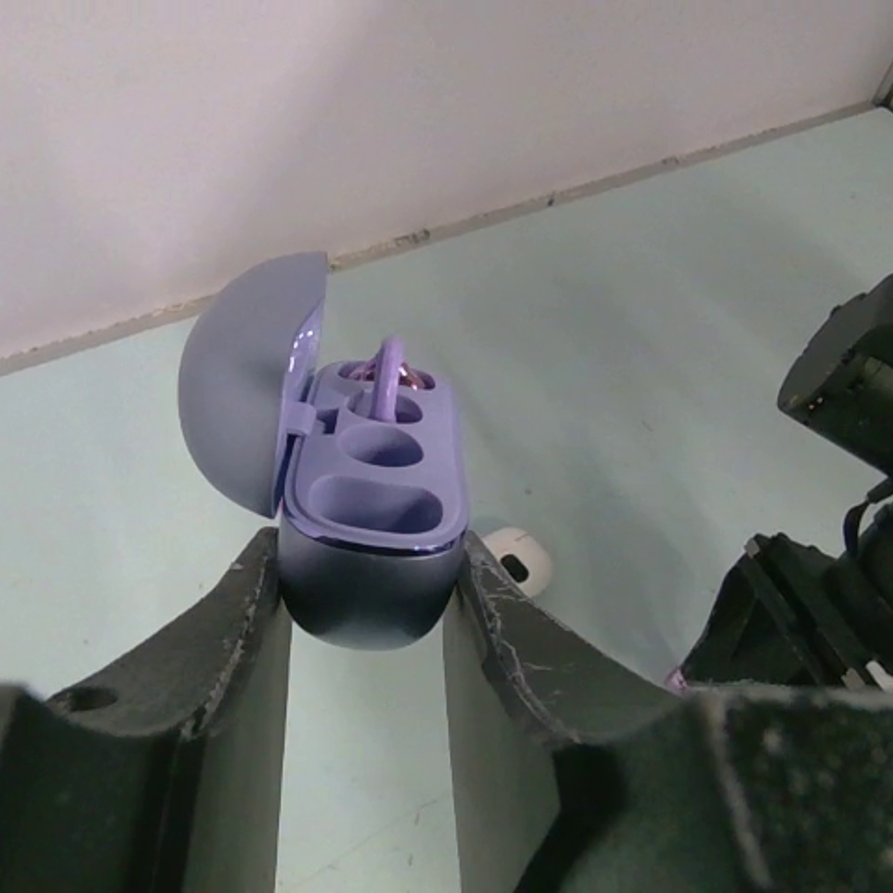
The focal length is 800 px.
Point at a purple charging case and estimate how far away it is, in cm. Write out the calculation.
Pixel: (359, 479)
Endpoints: (233, 282), (441, 612)
Size in pixels = √((441 - 233)² + (612 - 282)²) = 390 px
True size ≈ 6.0 cm
Depth = focal length · true size / size in pixels = 800 · 6.0 / 390 = 12.3 cm
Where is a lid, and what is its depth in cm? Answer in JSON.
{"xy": [250, 352], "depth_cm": 11.4}
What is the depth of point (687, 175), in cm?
74.1
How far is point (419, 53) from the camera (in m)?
0.570
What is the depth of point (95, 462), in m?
0.539
